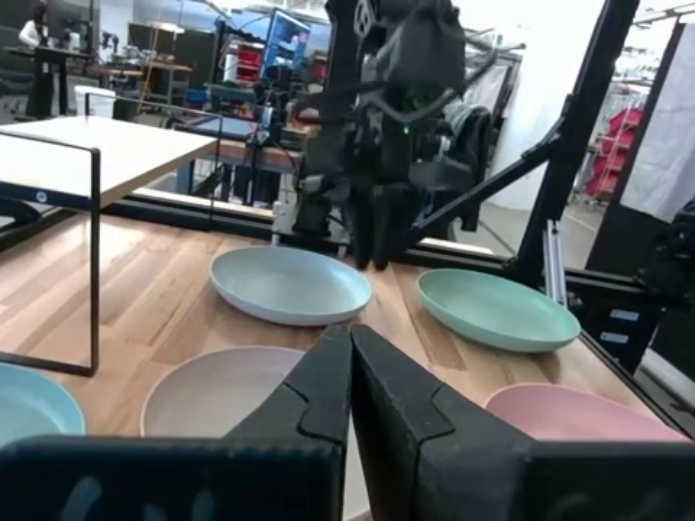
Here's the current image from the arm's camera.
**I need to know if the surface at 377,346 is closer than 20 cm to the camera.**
yes

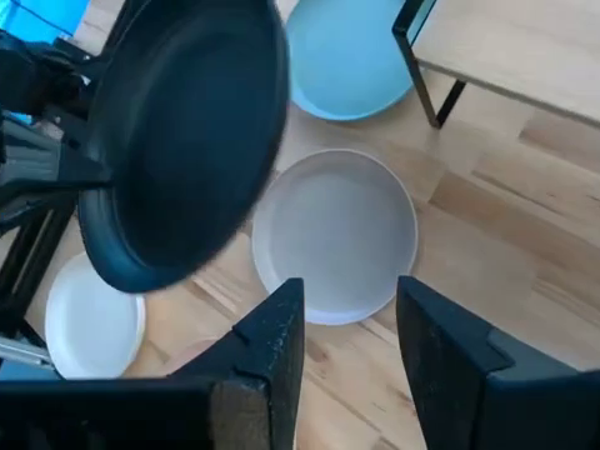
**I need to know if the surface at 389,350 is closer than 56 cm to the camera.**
yes

